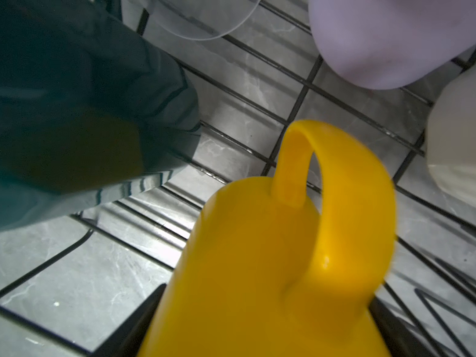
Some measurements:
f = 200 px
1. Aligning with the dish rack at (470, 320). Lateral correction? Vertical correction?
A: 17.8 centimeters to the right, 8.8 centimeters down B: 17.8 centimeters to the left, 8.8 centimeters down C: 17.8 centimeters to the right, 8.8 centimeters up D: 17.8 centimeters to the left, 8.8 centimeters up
A
